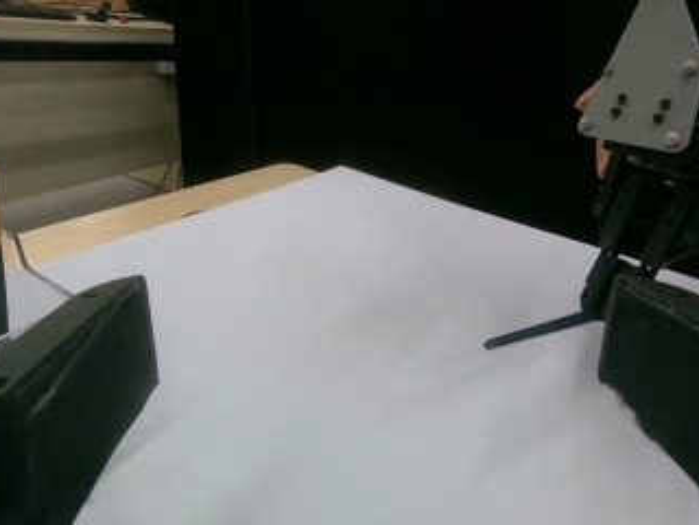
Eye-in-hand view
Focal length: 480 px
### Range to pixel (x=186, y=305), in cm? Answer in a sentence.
From the viewpoint of this photo, pixel (x=186, y=305) is 35 centimetres away.

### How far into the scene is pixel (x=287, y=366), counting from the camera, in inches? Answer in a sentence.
Seen from the camera, pixel (x=287, y=366) lies at a depth of 12 inches.

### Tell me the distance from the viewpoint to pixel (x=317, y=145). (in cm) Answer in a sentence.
The estimated depth of pixel (x=317, y=145) from the camera is 154 centimetres.

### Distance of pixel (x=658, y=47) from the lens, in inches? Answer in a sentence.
Along the camera's viewing axis, pixel (x=658, y=47) is 9 inches out.

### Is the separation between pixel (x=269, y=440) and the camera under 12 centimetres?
nope

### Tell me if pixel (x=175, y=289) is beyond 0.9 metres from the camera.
nope

